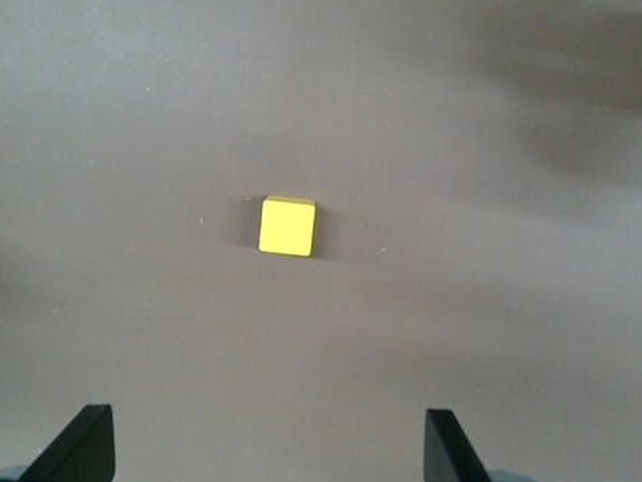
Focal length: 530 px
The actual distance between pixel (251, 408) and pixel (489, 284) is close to 11.6 inches.
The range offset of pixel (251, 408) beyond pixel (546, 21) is 3.1 inches.
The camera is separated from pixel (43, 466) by 4.6 inches.
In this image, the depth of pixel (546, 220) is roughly 22.0 inches.
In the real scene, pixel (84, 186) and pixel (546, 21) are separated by 19.6 inches, point to point.
